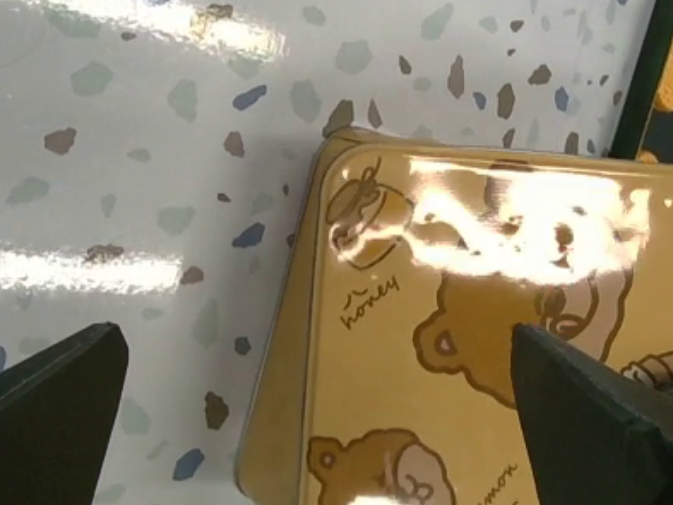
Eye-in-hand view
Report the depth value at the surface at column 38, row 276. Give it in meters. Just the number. 0.235
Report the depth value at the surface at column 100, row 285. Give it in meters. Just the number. 0.249
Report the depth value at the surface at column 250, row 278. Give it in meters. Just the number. 0.287
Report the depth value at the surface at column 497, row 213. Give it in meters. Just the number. 0.224
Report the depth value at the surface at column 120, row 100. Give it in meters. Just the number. 0.235
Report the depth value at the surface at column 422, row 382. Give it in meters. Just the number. 0.228
